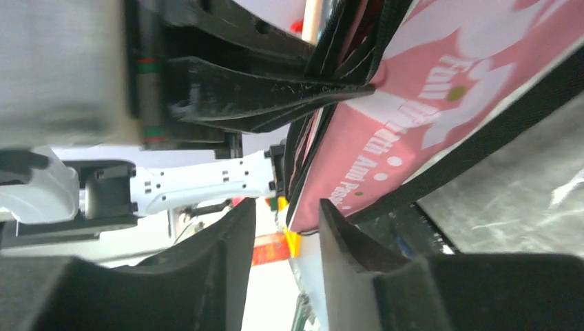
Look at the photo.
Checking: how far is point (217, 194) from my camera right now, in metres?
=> 0.421
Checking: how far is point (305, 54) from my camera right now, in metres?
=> 0.153
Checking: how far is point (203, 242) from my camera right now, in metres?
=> 0.087
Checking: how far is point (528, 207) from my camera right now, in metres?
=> 0.246
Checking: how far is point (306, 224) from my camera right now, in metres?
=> 0.358
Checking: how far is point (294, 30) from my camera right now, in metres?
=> 0.626
